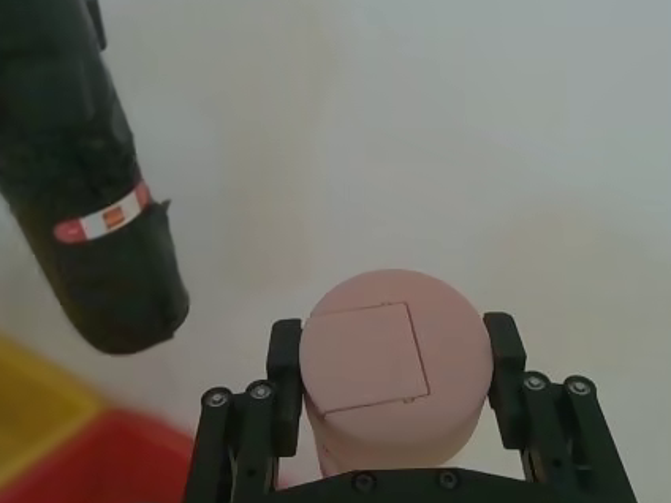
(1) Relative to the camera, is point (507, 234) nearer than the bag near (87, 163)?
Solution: no
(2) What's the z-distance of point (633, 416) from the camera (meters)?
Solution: 0.322 meters
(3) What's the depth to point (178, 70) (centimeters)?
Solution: 37.4 centimeters
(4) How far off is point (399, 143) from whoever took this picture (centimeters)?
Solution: 33.4 centimeters
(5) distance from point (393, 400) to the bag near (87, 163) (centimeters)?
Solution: 12.6 centimeters
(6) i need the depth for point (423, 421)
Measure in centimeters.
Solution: 14.6 centimeters
